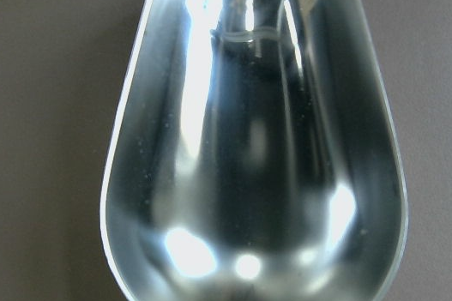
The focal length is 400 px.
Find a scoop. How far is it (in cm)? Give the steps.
Pixel: (253, 201)
Endpoints: (100, 201), (406, 201)
Apparent size = 406 - 100 = 306 px
Real size ≈ 10.6 cm
Depth = focal length * real size / apparent size = 400 * 10.6 / 306 = 13.9 cm
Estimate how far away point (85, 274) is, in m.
0.17
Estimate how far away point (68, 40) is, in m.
0.17
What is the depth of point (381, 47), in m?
0.16
